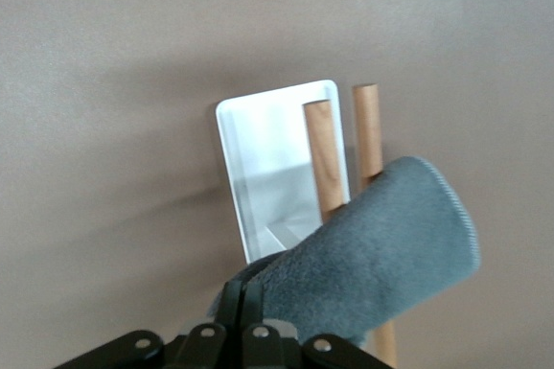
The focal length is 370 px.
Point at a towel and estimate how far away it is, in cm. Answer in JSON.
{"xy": [379, 260], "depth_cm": 18.3}
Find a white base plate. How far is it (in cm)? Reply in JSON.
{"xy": [264, 150], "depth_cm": 32.0}
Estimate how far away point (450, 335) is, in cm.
44.8
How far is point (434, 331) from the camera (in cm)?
43.9
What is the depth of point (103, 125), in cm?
28.4
